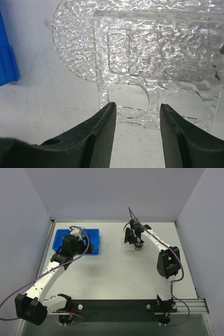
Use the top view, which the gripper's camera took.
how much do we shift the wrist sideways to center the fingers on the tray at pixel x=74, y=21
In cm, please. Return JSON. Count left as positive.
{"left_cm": 8.1}
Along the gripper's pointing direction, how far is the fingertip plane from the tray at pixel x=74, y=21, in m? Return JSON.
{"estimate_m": 0.133}
